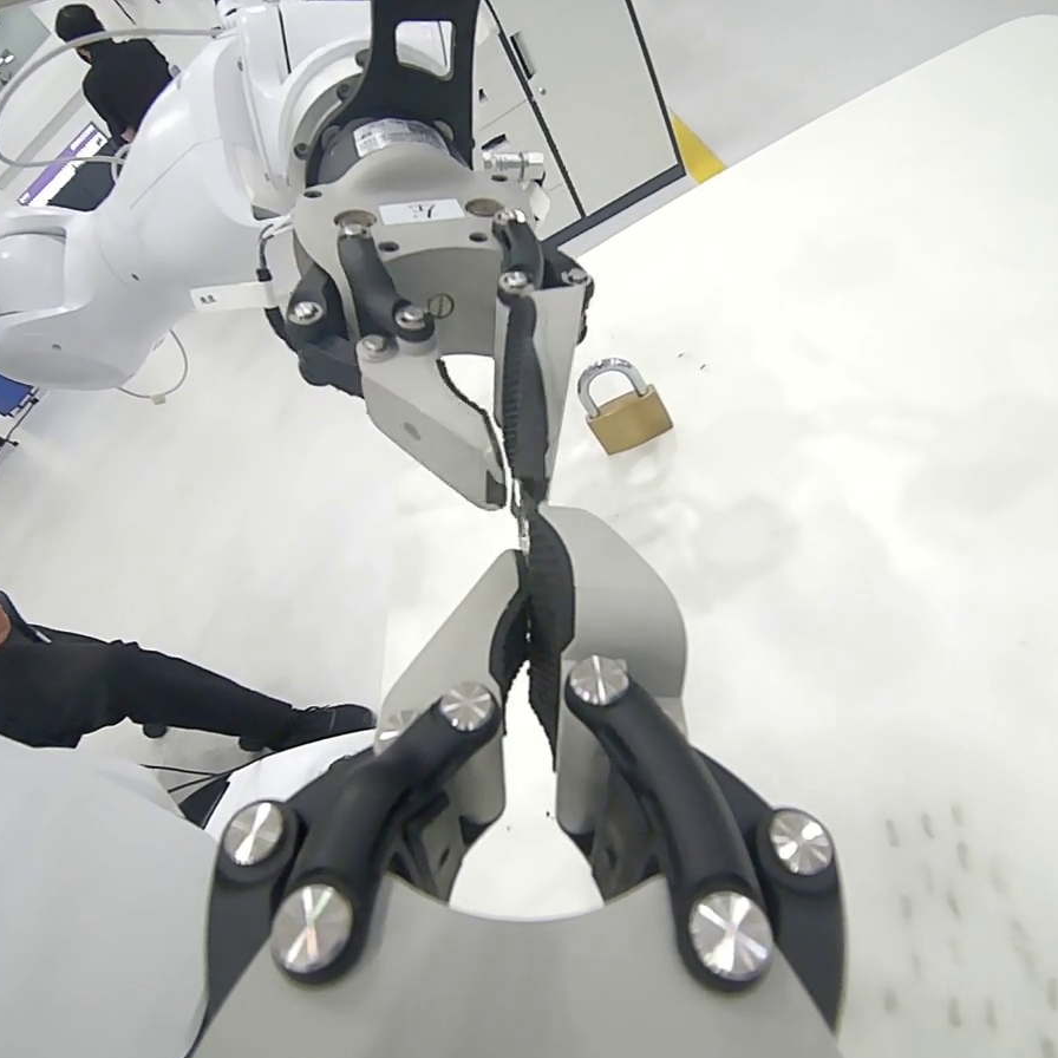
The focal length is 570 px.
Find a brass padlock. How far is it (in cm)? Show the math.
Pixel: (629, 420)
Opposite edges: (587, 419), (652, 386)
Size in the image = √((652 − 587)² + (419 − 386)²) = 73 px
Actual size ≈ 4.2 cm
Depth = focal length × actual size / size in the image = 570 × 4.2 / 73 = 32.8 cm
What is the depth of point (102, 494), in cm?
312.3
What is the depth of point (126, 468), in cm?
316.4
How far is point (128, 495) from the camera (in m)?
2.923
